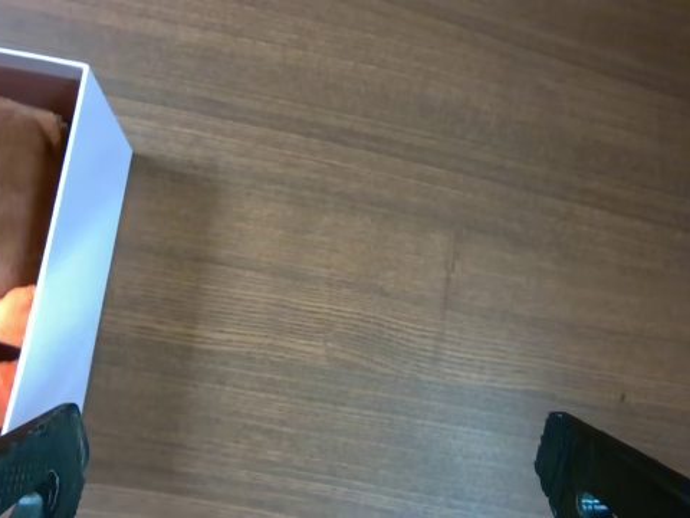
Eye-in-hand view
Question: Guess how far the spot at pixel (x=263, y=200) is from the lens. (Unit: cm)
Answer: 31

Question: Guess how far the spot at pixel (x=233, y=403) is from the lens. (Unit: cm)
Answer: 27

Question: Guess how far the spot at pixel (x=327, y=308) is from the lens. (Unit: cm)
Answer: 30

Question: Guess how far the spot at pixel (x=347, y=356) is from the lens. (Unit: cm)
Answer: 30

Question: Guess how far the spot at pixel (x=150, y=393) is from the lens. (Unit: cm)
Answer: 27

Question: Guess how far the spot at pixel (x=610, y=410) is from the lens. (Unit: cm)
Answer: 33

